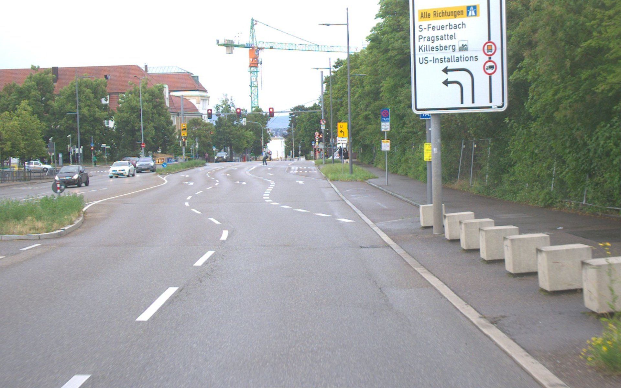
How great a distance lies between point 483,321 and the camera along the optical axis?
34.6 ft

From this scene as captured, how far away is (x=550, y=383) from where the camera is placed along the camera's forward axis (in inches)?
300

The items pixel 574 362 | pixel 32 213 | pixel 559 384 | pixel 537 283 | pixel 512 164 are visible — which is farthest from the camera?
pixel 512 164

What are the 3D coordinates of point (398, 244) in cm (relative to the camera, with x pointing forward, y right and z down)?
(2038, 166, 100)

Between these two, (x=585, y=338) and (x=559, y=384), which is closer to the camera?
(x=559, y=384)

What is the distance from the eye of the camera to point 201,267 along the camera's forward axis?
1595 centimetres

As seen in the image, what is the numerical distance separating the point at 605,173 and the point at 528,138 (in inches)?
287

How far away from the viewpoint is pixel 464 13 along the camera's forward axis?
2136cm

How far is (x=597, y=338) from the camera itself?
905cm

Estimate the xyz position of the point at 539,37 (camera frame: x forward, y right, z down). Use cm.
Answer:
(2831, 589, -386)

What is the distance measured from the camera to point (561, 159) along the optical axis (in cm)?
3120

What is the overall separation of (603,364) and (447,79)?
46.5 feet

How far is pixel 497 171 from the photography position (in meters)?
40.2

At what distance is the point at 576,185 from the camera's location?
28805 mm

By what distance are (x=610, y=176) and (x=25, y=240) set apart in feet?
41.2

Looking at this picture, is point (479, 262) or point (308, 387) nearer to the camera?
point (308, 387)

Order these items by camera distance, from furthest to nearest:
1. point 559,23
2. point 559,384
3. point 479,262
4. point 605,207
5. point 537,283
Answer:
point 605,207 → point 559,23 → point 479,262 → point 537,283 → point 559,384

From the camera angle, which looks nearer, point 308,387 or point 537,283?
point 308,387

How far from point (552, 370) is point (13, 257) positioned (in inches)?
471

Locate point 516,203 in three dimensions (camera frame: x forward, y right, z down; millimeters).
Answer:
(29935, 5604, 357)

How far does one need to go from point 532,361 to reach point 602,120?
16.9m

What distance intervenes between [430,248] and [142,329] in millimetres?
9304

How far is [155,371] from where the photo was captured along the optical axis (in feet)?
26.8
